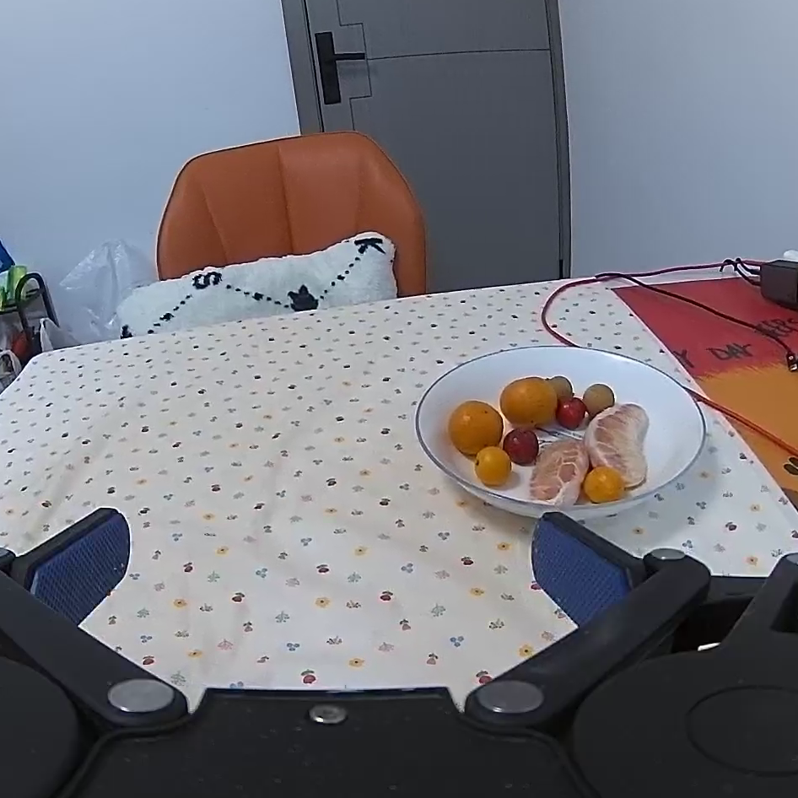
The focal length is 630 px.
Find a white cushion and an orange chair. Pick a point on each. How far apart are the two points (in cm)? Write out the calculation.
White cushion: at (260, 289), depth ≈ 103.7 cm
Orange chair: at (293, 213), depth ≈ 114.6 cm
Offset in the image plane ≈ 16.3 cm
Depth offset = 114.6 - 103.7 = 10.9 cm
Straight-line distance = √(offset in the image plane² + depth offset²) = √(16.3² + 10.9²) = 19.6 cm
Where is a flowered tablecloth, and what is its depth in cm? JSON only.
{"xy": [277, 450], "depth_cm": 49.3}
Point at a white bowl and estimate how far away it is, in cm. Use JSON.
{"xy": [673, 399], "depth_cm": 41.7}
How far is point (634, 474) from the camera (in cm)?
37.6
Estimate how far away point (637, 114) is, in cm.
140.2
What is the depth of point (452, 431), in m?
0.436
